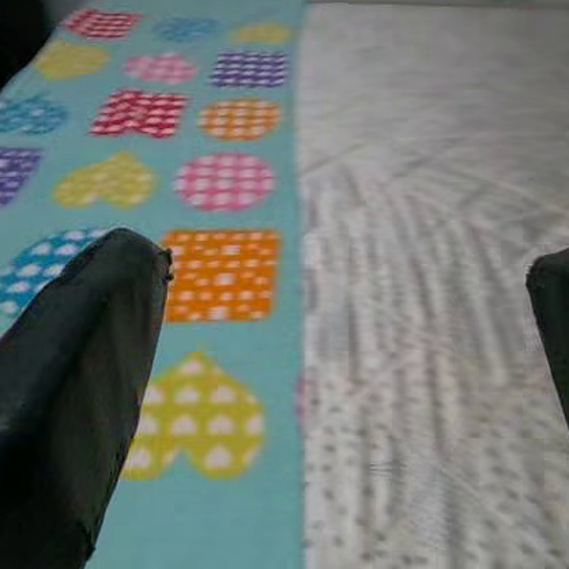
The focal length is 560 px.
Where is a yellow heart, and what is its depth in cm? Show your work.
Location: (121, 180)
Edges: (59, 205), (150, 170)
Span in the image = sqrt((150 - 59)^2 + (205 - 170)^2) = 97 px
Physical span ≈ 12.1 cm
Depth = focal length * physical span / span in the image = 560 * 12.1 / 97 = 69.9 cm
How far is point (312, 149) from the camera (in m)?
0.797
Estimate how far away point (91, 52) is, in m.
0.999
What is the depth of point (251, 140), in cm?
80.7
